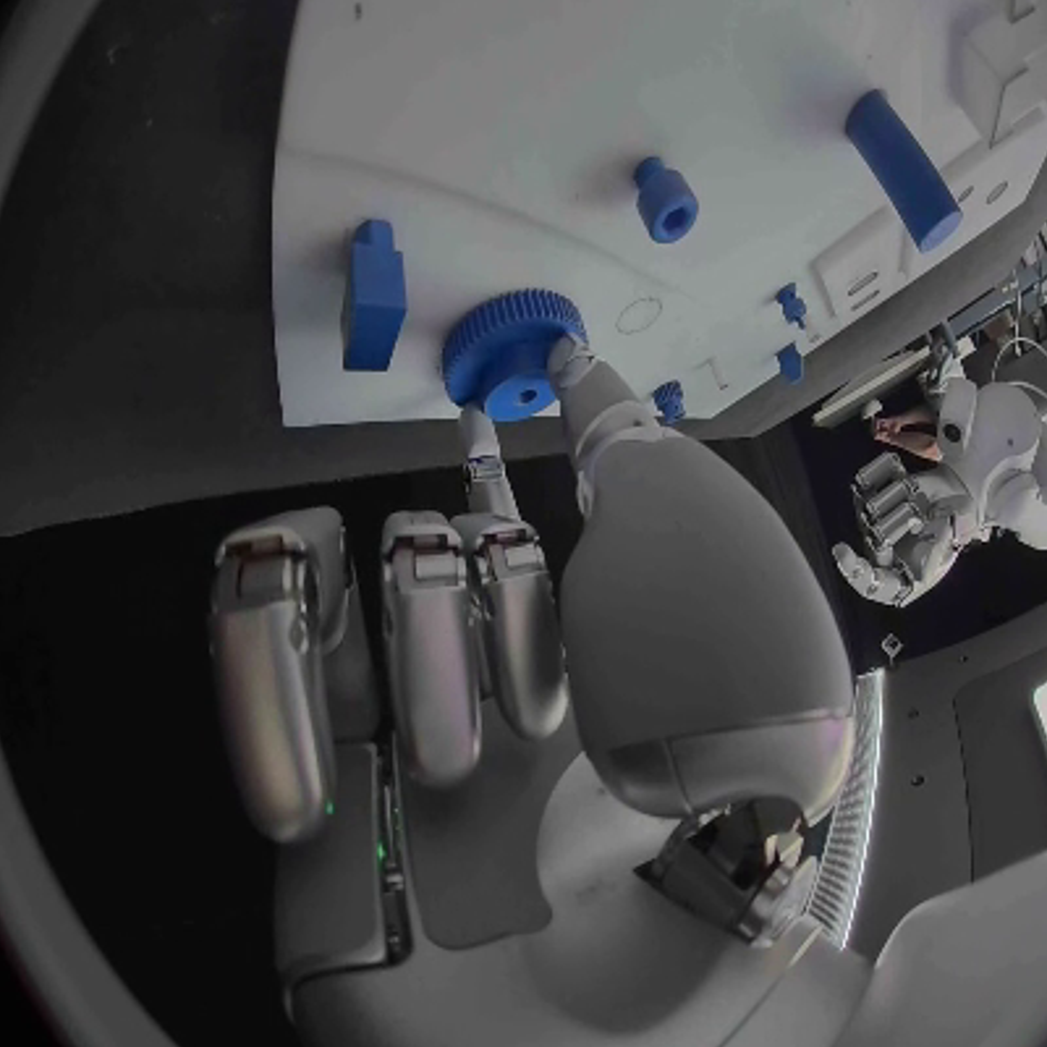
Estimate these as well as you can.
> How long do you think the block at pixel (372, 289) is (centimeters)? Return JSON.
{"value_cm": 3.1}
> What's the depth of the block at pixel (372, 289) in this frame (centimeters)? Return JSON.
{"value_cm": 6.5}
